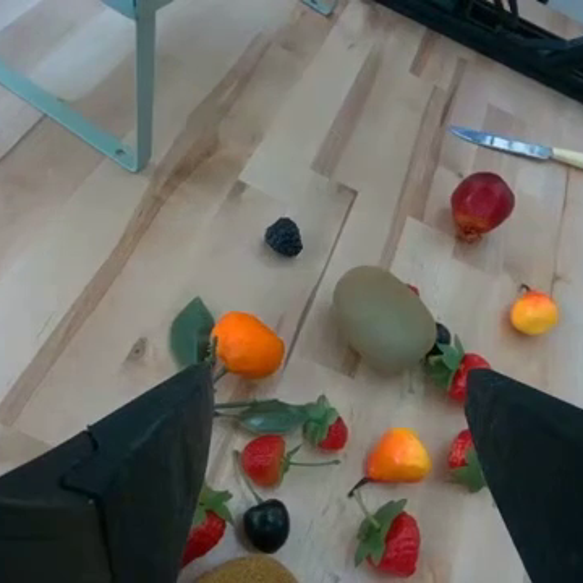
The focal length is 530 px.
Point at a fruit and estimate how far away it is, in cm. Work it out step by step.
Pixel: (481, 195)
Edges: (455, 220), (506, 185)
Size in the image = sqrt((506 - 455)^2 + (220 - 185)^2) = 62 px
Actual size ≈ 4.6 cm
Distance from the camera = focal length * actual size / size in the image = 530 * 4.6 / 62 = 39.3 cm
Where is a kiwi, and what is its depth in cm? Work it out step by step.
Pixel: (384, 321)
Edges: (344, 277), (419, 360)
Size in the image = sqrt((419 - 344)^2 + (360 - 277)^2) = 112 px
Actual size ≈ 6.9 cm
Distance from the camera = focal length * actual size / size in the image = 530 * 6.9 / 112 = 32.7 cm
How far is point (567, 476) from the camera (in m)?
0.07
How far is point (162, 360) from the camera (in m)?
0.31
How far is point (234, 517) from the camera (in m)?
0.27
